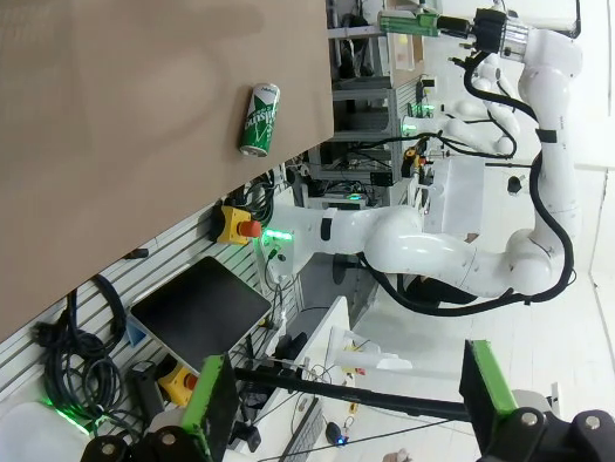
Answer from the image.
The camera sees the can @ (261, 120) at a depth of 0.74 m.
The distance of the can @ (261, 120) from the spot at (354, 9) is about 3.70 m.
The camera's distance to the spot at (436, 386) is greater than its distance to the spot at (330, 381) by 1.83 m.
